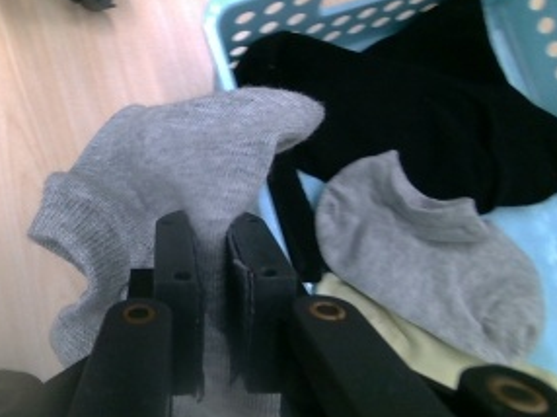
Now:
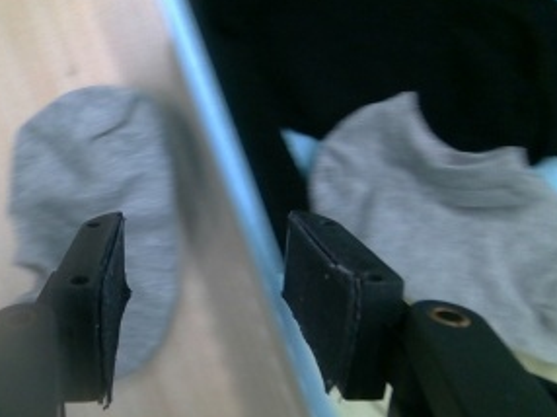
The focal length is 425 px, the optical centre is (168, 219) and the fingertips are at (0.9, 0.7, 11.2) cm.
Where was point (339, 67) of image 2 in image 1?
[344, 126]
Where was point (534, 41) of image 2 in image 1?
[489, 119]
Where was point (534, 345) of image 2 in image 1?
[478, 349]
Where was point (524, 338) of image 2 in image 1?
[472, 343]
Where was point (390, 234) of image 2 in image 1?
[374, 257]
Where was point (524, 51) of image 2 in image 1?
[482, 126]
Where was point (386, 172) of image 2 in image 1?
[374, 210]
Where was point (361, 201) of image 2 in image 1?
[353, 231]
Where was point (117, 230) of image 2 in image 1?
[190, 228]
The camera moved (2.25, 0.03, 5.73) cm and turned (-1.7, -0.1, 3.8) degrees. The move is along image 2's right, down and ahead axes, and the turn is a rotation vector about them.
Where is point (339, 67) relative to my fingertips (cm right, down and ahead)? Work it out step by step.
In image 1: (344, 126)
Lens distortion: small
Without the rotation = (344, 126) rotated by (1.7, 0.1, -3.8) degrees = (339, 101)
Shift in y = 101 - 67 = 34 px
Pixels from centre = 101 - 219 = -118 px
Depth = (focal length * move down - pixels from centre * move ahead) / shift = (425 * 0.03 - (-118) * 5.73) / 34 = (12.75 - (-676.14)) / 34 = 688.89 / 34 = 20.3 cm
Right of the camera = (x - centre x) * depth / focal length = (339 - 168) * 20.3 / 425 = 8.2 cm
Down from the camera = (y - centre y) * depth / focal length = (67 - 219) * 20.3 / 425 = -7.3 cm
From the fingertips = (right, down, depth) - fingertips = (8.2, -7.3, 20.3) - (0.9, 0.7, 11.2) = (7.3, -8.0, 9.1) cm
If I closed now, would that point be between the fingertips? no
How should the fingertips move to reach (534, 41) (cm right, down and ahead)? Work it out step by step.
In image 1: (489, 119)
Lens distortion: small
Without the rotation = (489, 119) rotated by (1.7, 0.1, -3.8) degrees = (485, 84)
Shift in x = 485 - 534 = -49 px
Pixels from centre = 485 - 168 = 317 px
Depth = (focal length * move right - pixels from centre * move ahead) / shift = (425 * 2.25 - 317 * 5.73) / (-49) = (956.25 - 1816.41) / (-49) = -860.16 / (-49) = 17.6 cm
Right of the camera = (x - centre x) * depth / focal length = (534 - 168) * 17.6 / 425 = 15.2 cm
Down from the camera = (y - centre y) * depth / focal length = (41 - 219) * 17.6 / 425 = -7.4 cm
From the fingertips = (right, down, depth) - fingertips = (15.2, -7.4, 17.6) - (0.9, 0.7, 11.2) = (14.3, -8.1, 6.4) cm
If I closed now, would that point be between the fingertips? no
